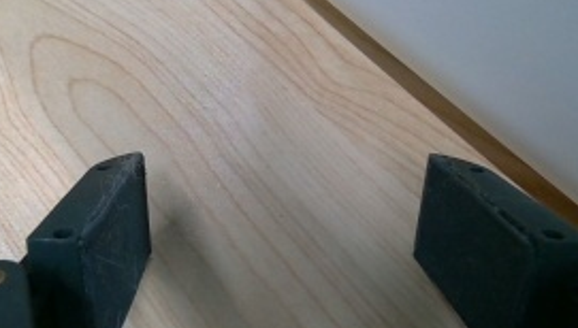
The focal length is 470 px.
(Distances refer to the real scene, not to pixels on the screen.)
est. distance the point at (391,192) to the point at (5,130)	0.10 m
straight-line distance the point at (137,39) to the point at (421,265)	0.10 m
the point at (5,130) depth from viewpoint	0.11 m
depth at the point at (421,265)	0.10 m
the point at (391,192) depth (from camera)	0.12 m
Euclidean distance the point at (65,165) to the point at (453,94)	0.10 m
the point at (137,39) distance from lens	0.13 m
